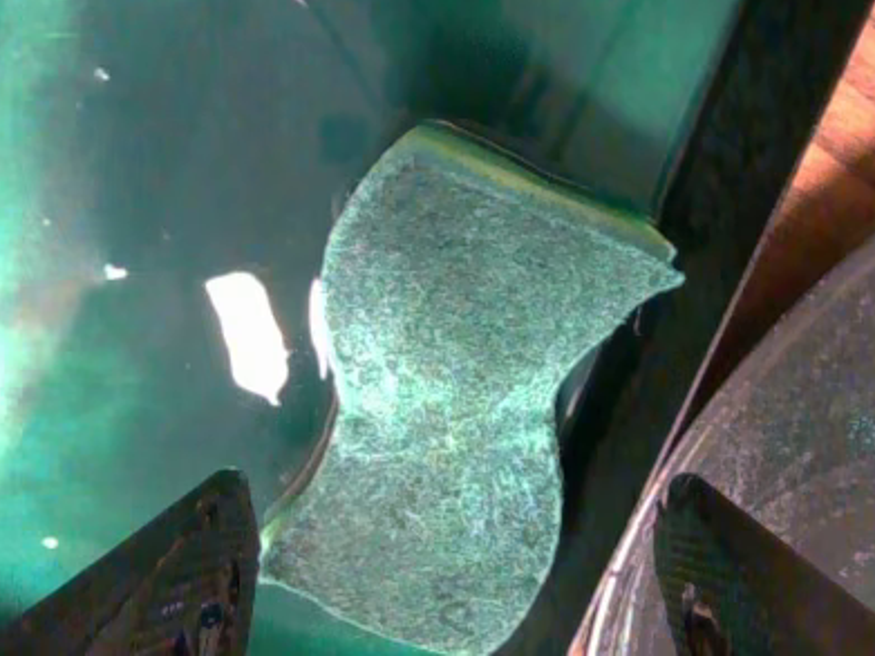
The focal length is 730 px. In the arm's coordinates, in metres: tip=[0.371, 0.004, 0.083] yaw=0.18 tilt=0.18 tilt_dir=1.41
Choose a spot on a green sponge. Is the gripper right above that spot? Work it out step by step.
Green sponge: at (453, 366)
Spot straight below the gripper: (435, 327)
Offset right in the image ≈ 0.003 m
Offset up in the image ≈ -0.009 m
Image right, in the arm's axes = (cos(yaw), sin(yaw)) = (cos(0.18), sin(0.18)) = (0.984, 0.179)
Image up, in the arm's axes = (-sin(yaw), cos(yaw)) = (-0.179, 0.984)
Move = offset right × image right + offset up × image up = 0.003 × (0.984, 0.179) + (-0.009) × (-0.179, 0.984) = (0.005, -0.008) m
Goal = tip + move = (0.371, 0.004) + (0.005, -0.008) = (0.376, -0.004) m
Distance to move = √(0.005² + (-0.008)²) = 0.009 m
Lined up (within 0.02 m)? 0.009 < 0.02, so yes
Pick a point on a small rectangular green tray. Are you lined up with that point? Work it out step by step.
Small rectangular green tray: at (811, 52)
Spot straight below the gripper: (435, 327)
Offset right in the image ≈ 0.073 m
Offset up in the image ≈ 0.058 m
Image right, in the arm's axes = (cos(yaw), sin(yaw)) = (cos(0.18), sin(0.18)) = (0.984, 0.179)
Image up, in the arm's axes = (-sin(yaw), cos(yaw)) = (-0.179, 0.984)
Move = offset right × image right + offset up × image up = 0.073 × (0.984, 0.179) + 0.058 × (-0.179, 0.984) = (0.061, 0.070) m
Goal = tip + move = (0.371, 0.004) + (0.061, 0.070) = (0.432, 0.074) m
Distance to move = √(0.061² + 0.070²) = 0.093 m
Lined up (within 0.02 m)? 0.093 ≥ 0.02, so no
